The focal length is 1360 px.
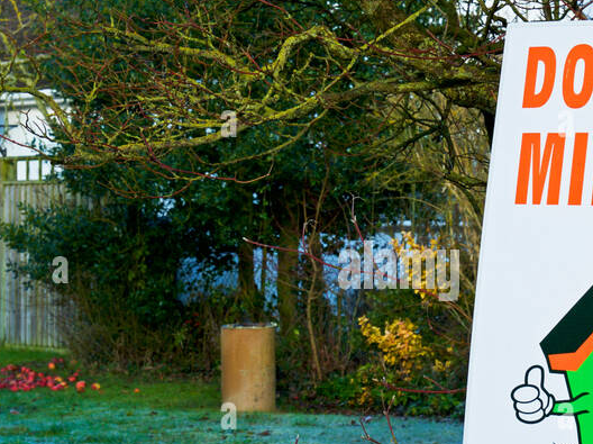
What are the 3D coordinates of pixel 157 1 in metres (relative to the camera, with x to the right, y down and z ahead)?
(-1.15, -1.83, 11.69)

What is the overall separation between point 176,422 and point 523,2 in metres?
7.70

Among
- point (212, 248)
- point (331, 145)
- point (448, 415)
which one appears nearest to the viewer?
point (331, 145)

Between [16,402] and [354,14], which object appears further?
[16,402]

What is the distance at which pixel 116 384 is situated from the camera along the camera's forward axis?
13.3 m

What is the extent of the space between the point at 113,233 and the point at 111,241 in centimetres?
9

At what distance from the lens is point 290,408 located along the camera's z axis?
12190 mm

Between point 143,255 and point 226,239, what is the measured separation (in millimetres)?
1408

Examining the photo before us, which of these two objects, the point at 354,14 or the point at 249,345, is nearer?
the point at 354,14

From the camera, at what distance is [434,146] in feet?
18.6

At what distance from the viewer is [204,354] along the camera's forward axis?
13.8 m

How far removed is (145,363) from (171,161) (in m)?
4.47

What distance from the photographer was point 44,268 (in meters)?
14.6

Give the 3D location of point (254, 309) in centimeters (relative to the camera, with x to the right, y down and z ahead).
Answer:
(-41, 87, 1349)

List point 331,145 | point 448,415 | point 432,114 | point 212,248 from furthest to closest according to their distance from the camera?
point 212,248 → point 448,415 → point 432,114 → point 331,145

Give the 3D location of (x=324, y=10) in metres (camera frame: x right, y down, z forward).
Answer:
(0.11, -0.81, 5.34)

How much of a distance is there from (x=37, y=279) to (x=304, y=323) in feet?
11.7

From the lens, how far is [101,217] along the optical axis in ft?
46.2

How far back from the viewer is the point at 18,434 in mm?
10669

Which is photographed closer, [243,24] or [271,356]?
[243,24]

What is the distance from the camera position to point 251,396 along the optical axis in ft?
39.1

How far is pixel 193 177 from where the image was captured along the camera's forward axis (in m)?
4.16

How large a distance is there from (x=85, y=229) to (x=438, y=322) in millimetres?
4798
